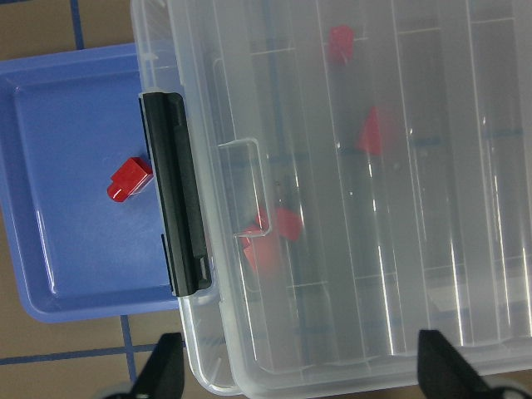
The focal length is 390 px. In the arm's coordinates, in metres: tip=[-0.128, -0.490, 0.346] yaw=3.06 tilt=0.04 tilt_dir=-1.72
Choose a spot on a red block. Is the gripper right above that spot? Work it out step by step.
Red block: at (134, 174)
Where the gripper would land: (279, 225)
Offset right in the image ≈ -0.174 m
Offset up in the image ≈ 0.070 m
Image right, in the arm's axes = (cos(yaw), sin(yaw)) = (cos(3.06), sin(3.06)) = (-0.997, 0.082)
Image up, in the arm's axes = (-sin(yaw), cos(yaw)) = (-0.082, -0.997)
Move = offset right × image right + offset up × image up = -0.174 × (-0.997, 0.082) + 0.070 × (-0.082, -0.997) = (0.168, -0.084) m
Goal = tip + move = (-0.128, -0.490) + (0.168, -0.084) = (0.040, -0.574) m
Length of the move = √(0.168² + (-0.084)²) = 0.188 m
Lined up (within 0.02 m)? 0.188 ≥ 0.02, so no
